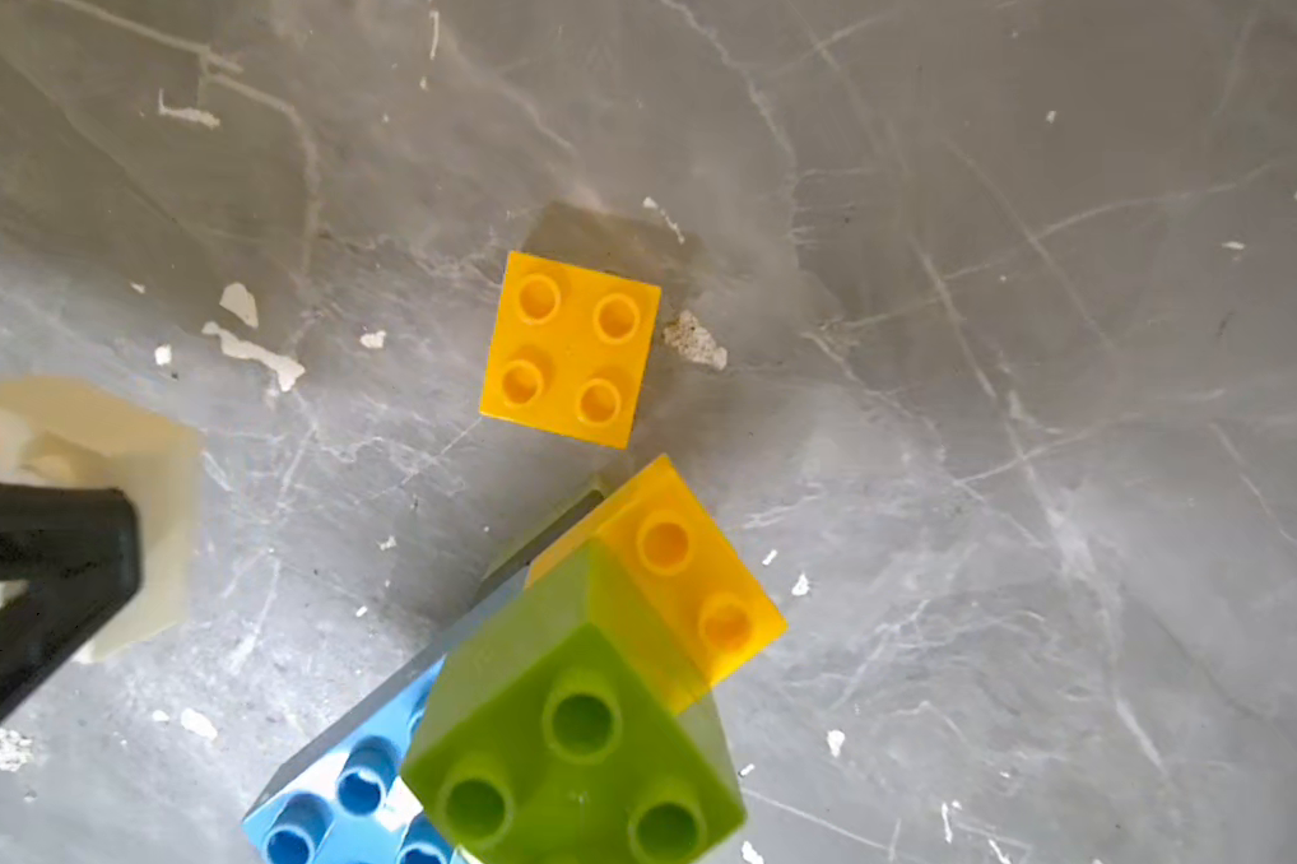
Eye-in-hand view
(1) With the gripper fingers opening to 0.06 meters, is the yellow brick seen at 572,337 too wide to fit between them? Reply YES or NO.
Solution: NO.
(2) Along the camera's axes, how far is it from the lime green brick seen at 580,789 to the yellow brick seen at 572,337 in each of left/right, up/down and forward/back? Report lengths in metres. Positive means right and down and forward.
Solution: (0.00, -0.06, 0.07)
